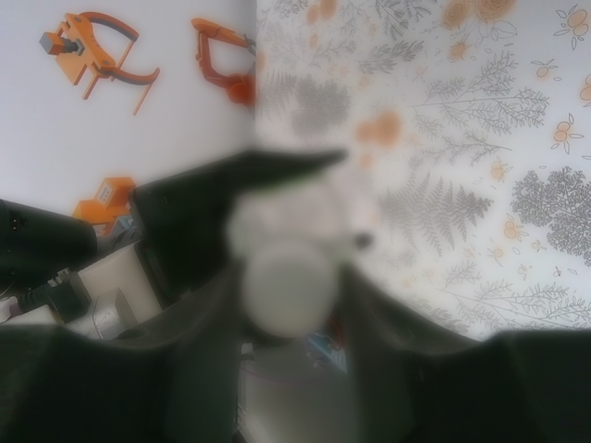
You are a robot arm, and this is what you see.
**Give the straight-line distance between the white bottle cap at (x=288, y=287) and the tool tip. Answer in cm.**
approx 2.1 cm

